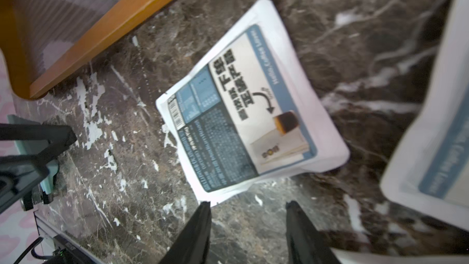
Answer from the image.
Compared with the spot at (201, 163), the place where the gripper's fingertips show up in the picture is lower.
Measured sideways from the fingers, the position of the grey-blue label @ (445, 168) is 8.3 centimetres right.
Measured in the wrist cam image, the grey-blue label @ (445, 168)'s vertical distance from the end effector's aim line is 3.5 centimetres up.
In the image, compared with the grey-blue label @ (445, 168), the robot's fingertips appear lower.
